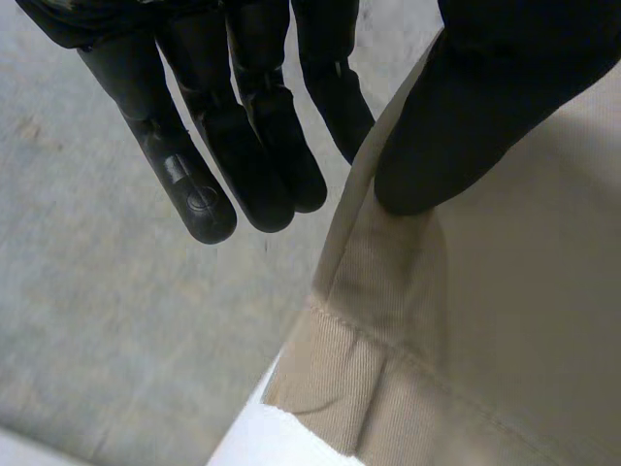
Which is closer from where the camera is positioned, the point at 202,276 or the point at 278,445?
the point at 278,445

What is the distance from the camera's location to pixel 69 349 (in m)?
0.479

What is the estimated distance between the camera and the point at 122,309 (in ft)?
1.606

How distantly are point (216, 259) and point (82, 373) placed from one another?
0.223 metres

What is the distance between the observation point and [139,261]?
48.9 centimetres

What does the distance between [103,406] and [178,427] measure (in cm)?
10.2

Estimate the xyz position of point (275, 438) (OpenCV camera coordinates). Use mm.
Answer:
(-39, 214, 402)

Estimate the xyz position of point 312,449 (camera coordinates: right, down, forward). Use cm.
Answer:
(0.1, 18.6, 33.0)

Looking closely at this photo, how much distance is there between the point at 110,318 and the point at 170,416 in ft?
0.518

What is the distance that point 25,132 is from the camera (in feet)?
1.456

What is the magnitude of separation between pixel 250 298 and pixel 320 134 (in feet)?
0.813

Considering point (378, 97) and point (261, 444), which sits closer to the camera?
point (261, 444)

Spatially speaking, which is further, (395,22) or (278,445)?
(395,22)

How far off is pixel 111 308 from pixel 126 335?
0.135ft

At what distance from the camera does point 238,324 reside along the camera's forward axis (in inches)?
20.80

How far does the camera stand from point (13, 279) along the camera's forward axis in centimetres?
45.6

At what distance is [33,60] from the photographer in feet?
1.439

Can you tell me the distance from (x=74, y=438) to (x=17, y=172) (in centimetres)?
34.4

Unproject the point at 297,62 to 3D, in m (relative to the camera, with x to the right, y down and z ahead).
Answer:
(-0.019, -0.235, 0.514)

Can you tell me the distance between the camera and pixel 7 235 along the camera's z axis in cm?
45.0

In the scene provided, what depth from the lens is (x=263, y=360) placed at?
54.2 centimetres
